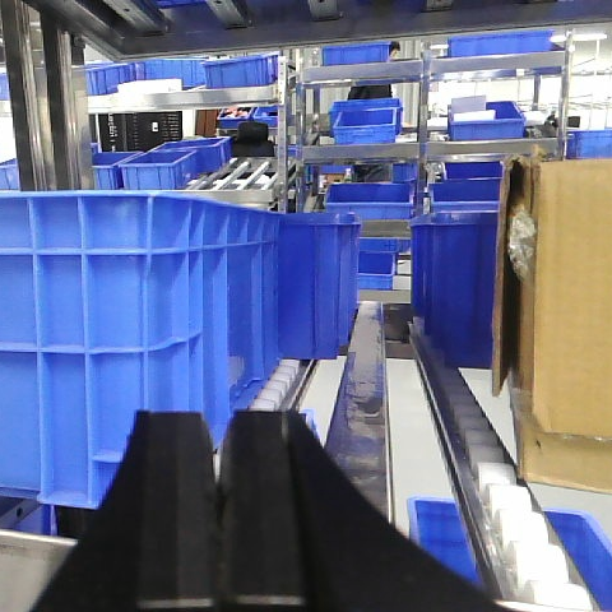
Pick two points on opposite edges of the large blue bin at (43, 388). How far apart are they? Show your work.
Physical size ≈ 16.5 cm
Opposite edges: (43, 194), (43, 500)
Size in pixels = 500 − 194 = 306 px
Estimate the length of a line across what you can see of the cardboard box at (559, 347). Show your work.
Physical size ≈ 19.6 cm
Opposite edges: (559, 162), (559, 483)
Size in pixels = 483 − 162 = 321 px
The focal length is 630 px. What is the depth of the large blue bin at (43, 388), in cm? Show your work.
Distance = focal length × physical size / size in pixels = 630 × 16.5 / 306 = 34.0 cm
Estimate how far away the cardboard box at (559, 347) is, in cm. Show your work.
Distance = focal length × physical size / size in pixels = 630 × 19.6 / 321 = 38.5 cm
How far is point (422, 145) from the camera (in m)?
2.64
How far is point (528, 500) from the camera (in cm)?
37.6
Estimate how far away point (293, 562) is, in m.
0.08
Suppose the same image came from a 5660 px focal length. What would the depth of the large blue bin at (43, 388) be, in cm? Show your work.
Distance = focal length × physical size / size in pixels = 5660 × 16.5 / 306 = 305.2 cm
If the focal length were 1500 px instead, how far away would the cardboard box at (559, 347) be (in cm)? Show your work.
Distance = focal length × physical size / size in pixels = 1500 × 19.6 / 321 = 91.6 cm
